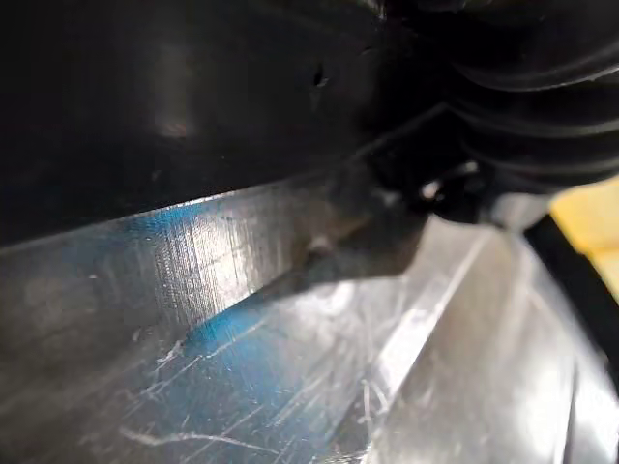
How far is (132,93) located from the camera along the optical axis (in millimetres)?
75

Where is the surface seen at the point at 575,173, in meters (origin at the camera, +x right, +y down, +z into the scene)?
(0.099, -0.025, 0.112)

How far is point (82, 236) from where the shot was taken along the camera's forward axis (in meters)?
0.083

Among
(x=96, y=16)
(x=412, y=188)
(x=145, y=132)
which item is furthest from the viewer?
(x=412, y=188)

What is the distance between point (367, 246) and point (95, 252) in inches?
4.31

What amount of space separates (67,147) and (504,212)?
17.3cm

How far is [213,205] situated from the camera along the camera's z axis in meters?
0.102

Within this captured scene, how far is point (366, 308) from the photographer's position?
134 millimetres

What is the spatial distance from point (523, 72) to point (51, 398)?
0.164 meters

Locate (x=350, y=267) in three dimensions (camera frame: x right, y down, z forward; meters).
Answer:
(0.015, 0.013, 0.137)

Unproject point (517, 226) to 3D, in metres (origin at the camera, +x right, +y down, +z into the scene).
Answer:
(0.105, -0.007, 0.153)

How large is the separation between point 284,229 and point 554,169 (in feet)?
0.360

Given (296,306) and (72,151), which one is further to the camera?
(296,306)

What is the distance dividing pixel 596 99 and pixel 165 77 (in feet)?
0.433

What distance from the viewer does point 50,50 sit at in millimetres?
60

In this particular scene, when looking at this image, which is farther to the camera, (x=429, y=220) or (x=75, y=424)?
(x=429, y=220)

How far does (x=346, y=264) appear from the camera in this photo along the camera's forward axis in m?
0.136

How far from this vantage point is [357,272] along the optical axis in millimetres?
138

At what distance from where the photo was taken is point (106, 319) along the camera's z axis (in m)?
0.085

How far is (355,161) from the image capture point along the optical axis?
0.145 meters

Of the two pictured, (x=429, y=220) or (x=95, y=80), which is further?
(x=429, y=220)

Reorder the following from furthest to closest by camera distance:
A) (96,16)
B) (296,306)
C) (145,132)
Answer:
1. (296,306)
2. (145,132)
3. (96,16)

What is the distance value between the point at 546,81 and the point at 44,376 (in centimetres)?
16.6
